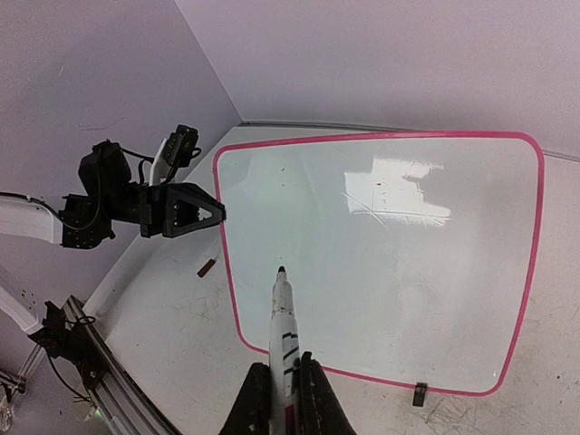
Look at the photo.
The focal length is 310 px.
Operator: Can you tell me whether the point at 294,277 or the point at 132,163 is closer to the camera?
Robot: the point at 294,277
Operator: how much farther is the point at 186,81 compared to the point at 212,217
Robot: about 0.452 m
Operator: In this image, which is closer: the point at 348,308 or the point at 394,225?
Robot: the point at 394,225
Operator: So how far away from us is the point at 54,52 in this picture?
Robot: about 0.516 m
